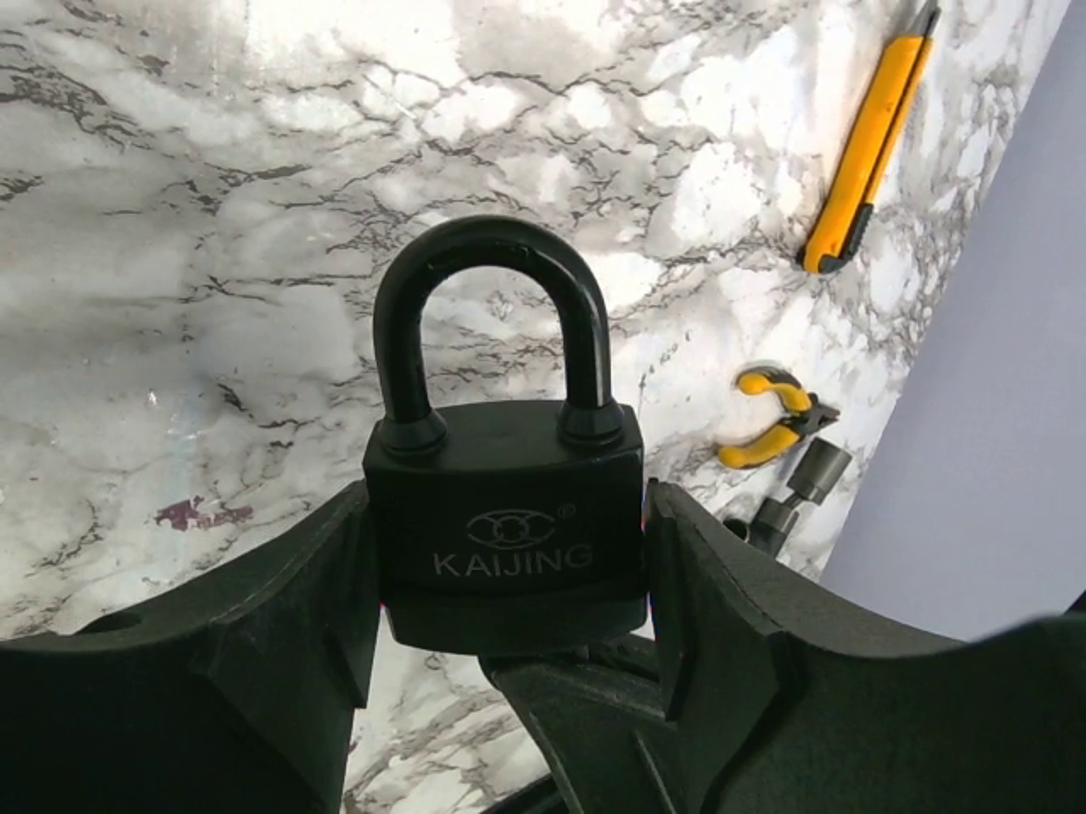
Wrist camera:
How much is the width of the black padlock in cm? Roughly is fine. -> 5cm
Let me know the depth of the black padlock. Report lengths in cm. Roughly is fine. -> 12cm
